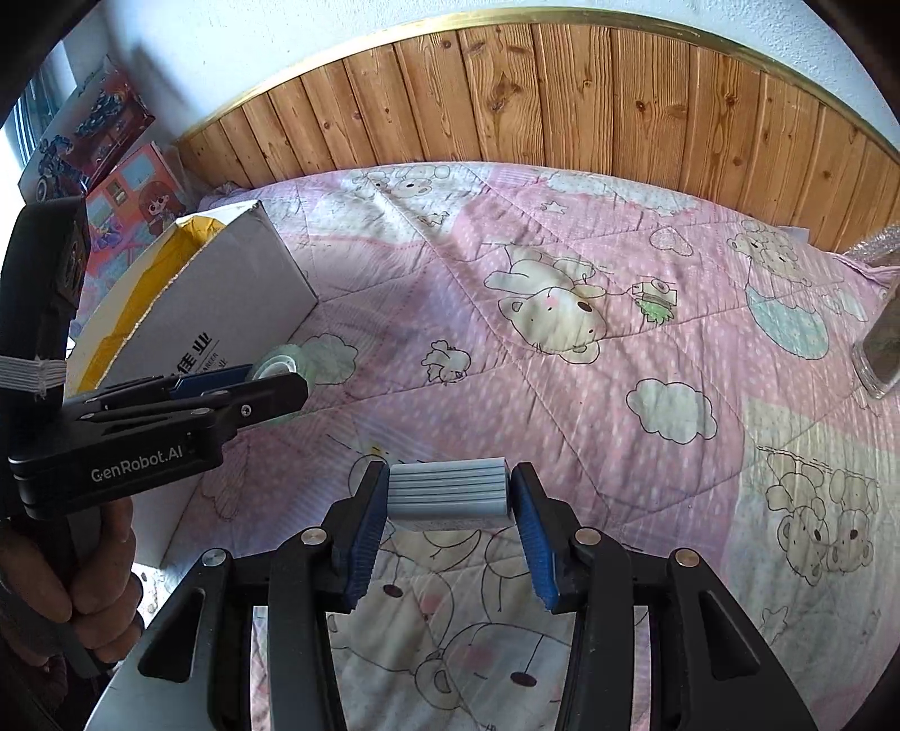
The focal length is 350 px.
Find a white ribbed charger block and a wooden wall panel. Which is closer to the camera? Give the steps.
White ribbed charger block: pixel (448, 495), depth ≈ 11.2 cm
Wooden wall panel: pixel (562, 95), depth ≈ 29.0 cm
Compare the depths: 11.2 < 29.0
Closer to the camera: white ribbed charger block
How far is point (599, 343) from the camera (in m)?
0.224
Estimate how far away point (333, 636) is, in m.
0.151
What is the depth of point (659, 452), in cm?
17.6
